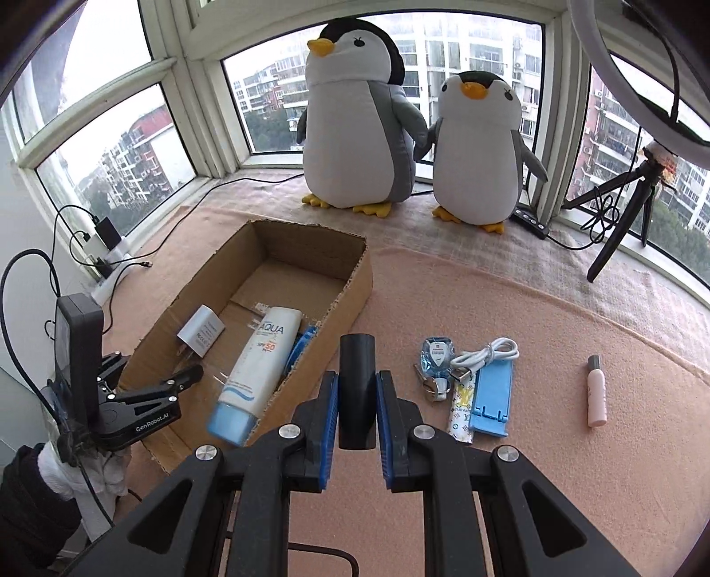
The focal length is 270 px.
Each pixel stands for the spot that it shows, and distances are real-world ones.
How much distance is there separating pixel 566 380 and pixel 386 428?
0.23 metres

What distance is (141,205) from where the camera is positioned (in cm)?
47.7

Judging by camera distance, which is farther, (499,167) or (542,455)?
(499,167)

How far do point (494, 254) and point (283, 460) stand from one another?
33.3 cm

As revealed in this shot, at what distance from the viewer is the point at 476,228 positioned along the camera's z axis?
345 mm

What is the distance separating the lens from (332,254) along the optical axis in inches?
11.39

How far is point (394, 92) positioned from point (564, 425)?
423 mm

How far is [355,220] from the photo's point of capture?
38.6 centimetres

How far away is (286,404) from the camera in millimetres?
191

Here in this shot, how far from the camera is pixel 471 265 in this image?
0.31 meters

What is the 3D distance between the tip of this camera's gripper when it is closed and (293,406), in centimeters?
9.9

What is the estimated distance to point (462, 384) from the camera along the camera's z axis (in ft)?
0.70

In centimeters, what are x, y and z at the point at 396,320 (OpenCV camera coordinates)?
(4.0, 1.3, 27.1)

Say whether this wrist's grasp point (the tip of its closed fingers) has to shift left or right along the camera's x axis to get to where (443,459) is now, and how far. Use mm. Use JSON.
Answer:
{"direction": "right", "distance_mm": 23}

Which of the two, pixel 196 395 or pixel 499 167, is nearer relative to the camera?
pixel 196 395

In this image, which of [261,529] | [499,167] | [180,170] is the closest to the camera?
[261,529]

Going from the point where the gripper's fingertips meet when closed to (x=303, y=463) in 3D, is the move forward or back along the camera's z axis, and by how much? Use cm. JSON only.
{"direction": "back", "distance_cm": 6.0}

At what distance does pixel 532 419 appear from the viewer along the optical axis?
18.9 centimetres

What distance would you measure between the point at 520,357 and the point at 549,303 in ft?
0.28

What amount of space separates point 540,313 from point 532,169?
0.18 metres

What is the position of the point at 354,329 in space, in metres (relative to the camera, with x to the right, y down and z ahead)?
(-0.002, 0.022, 0.271)

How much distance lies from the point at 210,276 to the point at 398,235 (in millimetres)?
242

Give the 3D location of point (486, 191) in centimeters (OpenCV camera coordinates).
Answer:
(16.3, -14.5, 29.3)

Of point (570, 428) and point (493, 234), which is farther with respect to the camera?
point (493, 234)

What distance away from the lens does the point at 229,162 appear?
57.4 centimetres

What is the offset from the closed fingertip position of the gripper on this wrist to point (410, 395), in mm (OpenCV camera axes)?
(45, 38, 95)

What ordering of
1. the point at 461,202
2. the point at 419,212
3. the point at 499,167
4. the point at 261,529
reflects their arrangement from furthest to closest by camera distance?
the point at 419,212, the point at 461,202, the point at 499,167, the point at 261,529
